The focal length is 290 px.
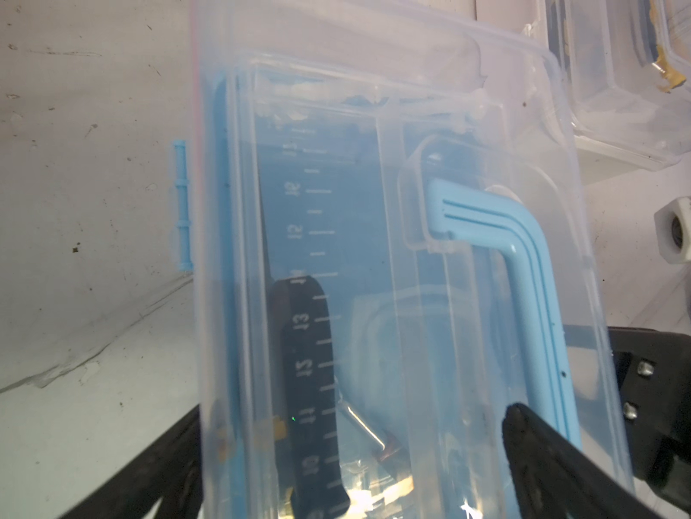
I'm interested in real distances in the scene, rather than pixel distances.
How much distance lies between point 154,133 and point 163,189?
0.034 meters

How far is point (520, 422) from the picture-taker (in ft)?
0.277

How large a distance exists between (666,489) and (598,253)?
24.3cm

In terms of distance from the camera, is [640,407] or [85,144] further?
[85,144]

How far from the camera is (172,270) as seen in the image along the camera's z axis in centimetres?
17.9

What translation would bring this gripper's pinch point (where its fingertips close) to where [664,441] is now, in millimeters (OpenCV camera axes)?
(146, 32, 34)

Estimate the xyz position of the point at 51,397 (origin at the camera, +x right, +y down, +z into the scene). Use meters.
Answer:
(-0.147, 0.065, 0.157)

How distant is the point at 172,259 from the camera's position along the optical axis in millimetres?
177

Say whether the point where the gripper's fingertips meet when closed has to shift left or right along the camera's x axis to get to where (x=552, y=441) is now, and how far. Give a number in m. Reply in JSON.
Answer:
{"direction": "right", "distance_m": 0.047}

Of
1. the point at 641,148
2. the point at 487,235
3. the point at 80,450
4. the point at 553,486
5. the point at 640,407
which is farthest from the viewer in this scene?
the point at 641,148

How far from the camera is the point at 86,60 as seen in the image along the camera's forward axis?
0.180 m

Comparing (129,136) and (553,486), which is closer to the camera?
(553,486)

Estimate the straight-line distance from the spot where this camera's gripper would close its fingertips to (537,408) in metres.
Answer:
0.075

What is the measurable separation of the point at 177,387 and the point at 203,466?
0.103m

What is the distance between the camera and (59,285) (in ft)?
0.537

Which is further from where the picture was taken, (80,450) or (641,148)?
(641,148)

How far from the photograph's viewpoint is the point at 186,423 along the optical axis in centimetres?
8.7

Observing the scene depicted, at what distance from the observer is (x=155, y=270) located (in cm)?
17.7

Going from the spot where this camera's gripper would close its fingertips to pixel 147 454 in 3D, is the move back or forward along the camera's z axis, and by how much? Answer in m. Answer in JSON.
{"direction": "back", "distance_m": 0.018}

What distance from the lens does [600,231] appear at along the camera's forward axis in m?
0.305

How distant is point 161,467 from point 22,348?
0.143 meters

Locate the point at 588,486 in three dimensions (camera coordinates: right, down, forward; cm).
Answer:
(5.3, 4.6, 6.0)

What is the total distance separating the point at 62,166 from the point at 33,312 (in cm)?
7.4

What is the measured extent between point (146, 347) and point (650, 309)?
19.31 inches

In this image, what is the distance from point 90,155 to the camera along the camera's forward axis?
17.5cm

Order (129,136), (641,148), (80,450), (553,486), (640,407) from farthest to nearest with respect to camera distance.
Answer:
(641,148) > (129,136) > (80,450) > (640,407) > (553,486)

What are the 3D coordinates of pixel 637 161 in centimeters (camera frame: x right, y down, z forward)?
(24.5, -7.7, 22.5)
